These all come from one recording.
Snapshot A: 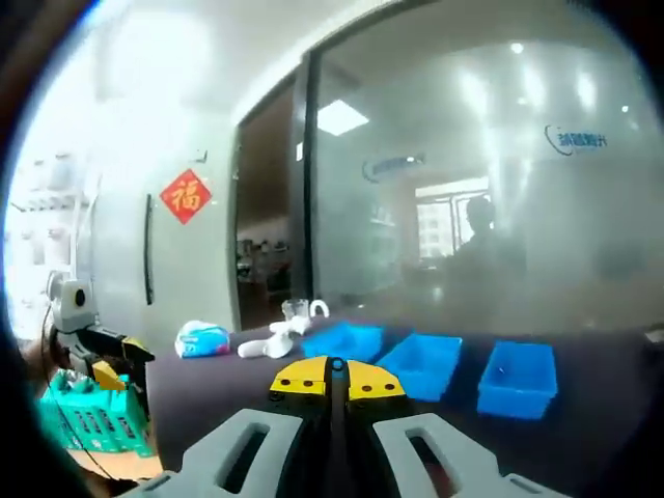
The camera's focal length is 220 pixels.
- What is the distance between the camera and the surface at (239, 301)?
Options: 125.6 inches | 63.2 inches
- 63.2 inches
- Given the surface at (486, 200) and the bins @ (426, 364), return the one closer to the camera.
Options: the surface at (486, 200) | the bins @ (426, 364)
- the bins @ (426, 364)
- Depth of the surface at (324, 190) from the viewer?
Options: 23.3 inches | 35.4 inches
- 35.4 inches
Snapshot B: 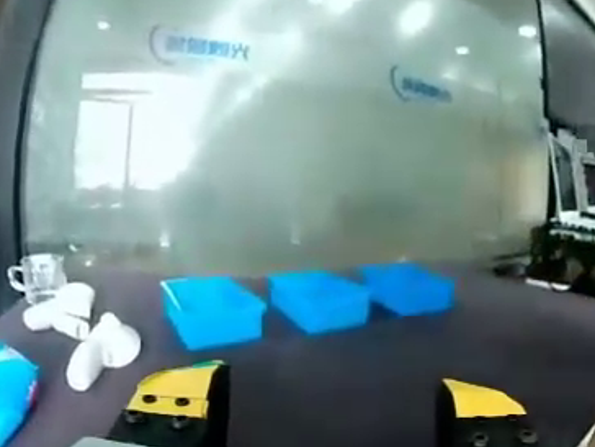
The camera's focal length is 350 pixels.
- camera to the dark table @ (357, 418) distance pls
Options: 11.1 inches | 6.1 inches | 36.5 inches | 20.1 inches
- 11.1 inches
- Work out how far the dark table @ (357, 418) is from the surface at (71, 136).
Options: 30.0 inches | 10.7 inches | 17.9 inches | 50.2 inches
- 30.0 inches
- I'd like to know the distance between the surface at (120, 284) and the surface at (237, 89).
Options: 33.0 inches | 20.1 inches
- 20.1 inches
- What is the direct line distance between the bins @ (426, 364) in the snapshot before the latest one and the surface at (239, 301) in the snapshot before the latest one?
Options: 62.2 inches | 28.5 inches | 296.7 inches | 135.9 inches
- 62.2 inches
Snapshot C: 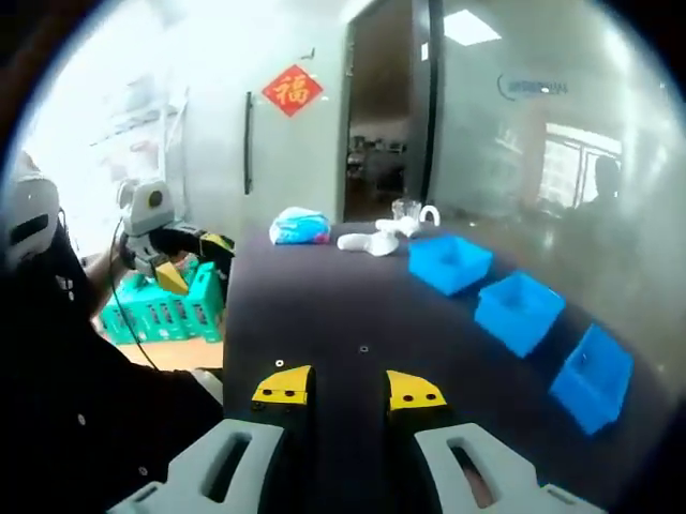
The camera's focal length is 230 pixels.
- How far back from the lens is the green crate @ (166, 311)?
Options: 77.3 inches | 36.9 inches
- 36.9 inches
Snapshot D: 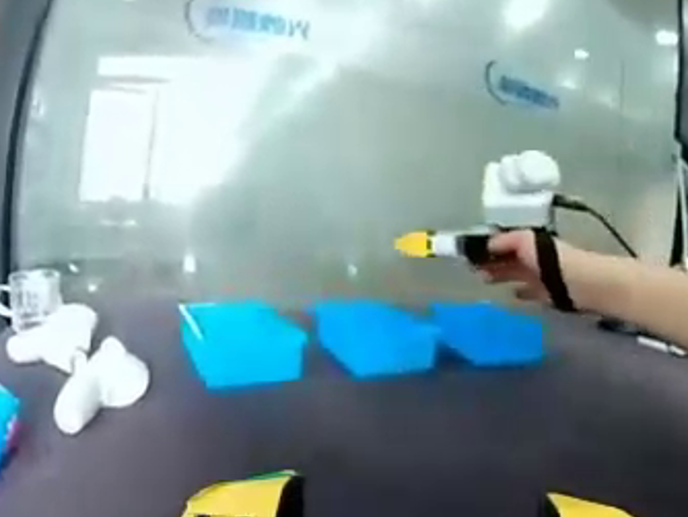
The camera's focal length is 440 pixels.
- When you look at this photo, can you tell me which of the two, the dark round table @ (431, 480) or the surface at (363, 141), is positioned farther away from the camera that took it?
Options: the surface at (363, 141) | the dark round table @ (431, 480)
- the surface at (363, 141)
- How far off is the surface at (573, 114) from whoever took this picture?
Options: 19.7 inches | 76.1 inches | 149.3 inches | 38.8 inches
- 38.8 inches
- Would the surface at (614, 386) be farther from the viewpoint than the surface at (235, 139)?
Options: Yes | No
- No
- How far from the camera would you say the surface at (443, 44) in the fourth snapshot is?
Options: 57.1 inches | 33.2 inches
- 33.2 inches
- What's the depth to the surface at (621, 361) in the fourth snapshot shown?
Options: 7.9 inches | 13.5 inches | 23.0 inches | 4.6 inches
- 23.0 inches
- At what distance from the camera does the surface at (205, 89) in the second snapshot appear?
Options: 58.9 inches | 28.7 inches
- 28.7 inches
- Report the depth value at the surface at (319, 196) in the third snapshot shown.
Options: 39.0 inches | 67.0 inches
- 67.0 inches
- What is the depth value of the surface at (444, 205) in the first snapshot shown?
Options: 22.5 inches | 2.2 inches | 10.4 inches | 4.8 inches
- 22.5 inches
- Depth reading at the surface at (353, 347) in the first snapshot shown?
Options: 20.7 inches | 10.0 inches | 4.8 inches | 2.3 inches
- 20.7 inches
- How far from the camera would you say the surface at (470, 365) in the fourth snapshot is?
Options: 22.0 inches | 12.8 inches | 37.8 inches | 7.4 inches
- 22.0 inches
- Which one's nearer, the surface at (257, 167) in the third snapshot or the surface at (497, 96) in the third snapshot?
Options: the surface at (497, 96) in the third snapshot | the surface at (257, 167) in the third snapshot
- the surface at (497, 96) in the third snapshot
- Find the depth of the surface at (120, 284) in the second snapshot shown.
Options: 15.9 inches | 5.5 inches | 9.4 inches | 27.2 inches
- 27.2 inches
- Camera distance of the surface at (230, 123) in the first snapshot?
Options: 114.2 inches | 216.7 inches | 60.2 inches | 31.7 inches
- 60.2 inches
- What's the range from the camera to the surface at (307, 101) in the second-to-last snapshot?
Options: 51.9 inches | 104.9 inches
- 51.9 inches
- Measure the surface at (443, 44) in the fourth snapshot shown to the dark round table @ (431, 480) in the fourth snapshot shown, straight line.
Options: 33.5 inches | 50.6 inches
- 33.5 inches
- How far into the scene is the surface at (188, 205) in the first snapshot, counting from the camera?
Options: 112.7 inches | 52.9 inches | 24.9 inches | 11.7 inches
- 52.9 inches
